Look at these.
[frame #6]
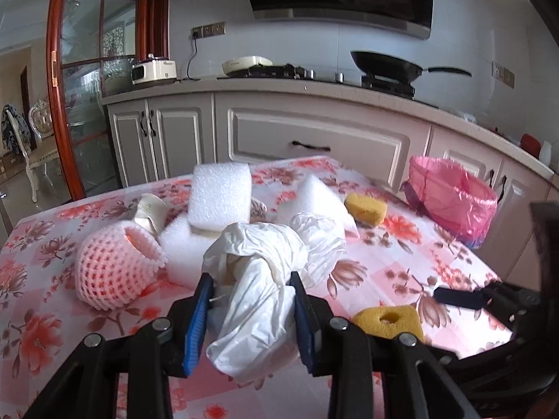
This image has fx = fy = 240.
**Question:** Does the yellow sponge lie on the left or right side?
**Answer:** Right.

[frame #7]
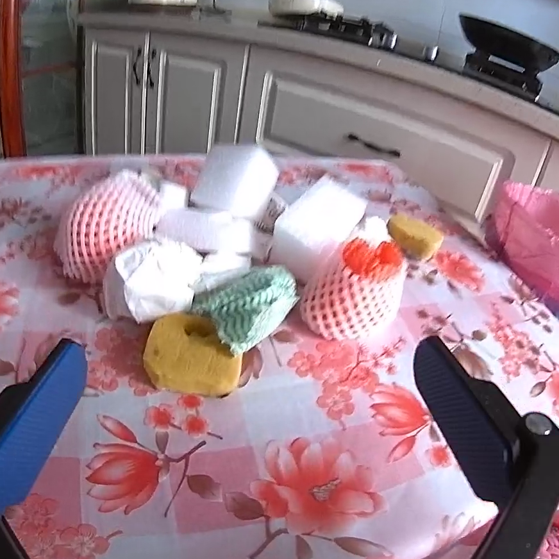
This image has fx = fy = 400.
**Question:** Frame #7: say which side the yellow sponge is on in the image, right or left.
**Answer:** Left.

